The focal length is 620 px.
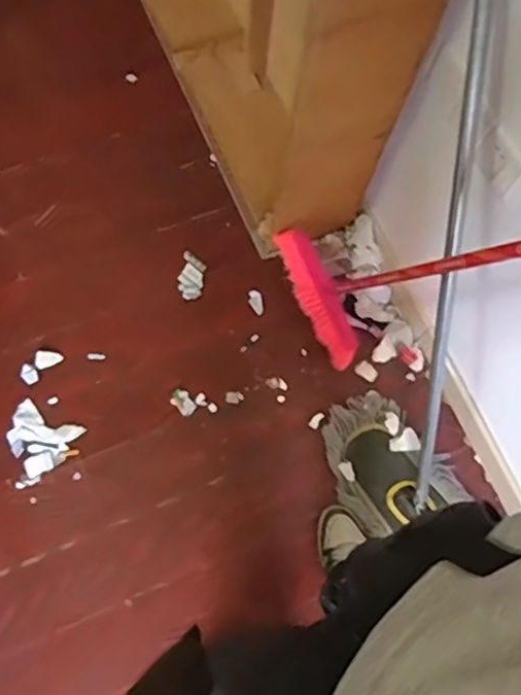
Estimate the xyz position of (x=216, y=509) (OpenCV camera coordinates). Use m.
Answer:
(-0.091, 0.334, 1.282)

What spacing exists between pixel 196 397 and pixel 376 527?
46.6 cm

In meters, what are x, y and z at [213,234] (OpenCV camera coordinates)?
(-0.112, -0.271, 1.474)

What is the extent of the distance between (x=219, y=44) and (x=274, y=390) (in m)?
0.911

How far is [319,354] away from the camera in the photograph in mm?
1394

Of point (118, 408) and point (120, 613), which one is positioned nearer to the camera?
point (120, 613)

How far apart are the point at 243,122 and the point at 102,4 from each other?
51.27 inches

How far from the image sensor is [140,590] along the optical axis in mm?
1223

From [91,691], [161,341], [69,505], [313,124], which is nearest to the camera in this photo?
[313,124]

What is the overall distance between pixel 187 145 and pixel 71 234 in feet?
1.197

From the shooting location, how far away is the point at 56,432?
4.360 feet

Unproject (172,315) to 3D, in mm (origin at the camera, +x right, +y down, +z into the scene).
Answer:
(-204, -74, 1425)

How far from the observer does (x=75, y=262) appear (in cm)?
141.2

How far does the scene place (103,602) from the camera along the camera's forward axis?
1.206 m

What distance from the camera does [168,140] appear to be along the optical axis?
59.70 inches

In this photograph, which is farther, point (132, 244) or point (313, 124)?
point (132, 244)

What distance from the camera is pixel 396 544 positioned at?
0.580 m

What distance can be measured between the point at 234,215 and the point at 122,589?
86.8 cm

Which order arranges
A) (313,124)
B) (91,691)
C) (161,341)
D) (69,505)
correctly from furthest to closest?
(161,341) → (69,505) → (91,691) → (313,124)

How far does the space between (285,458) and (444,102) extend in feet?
2.463

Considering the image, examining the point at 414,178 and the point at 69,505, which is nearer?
the point at 414,178

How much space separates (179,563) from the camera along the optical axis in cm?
124.7

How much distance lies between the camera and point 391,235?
4.409ft
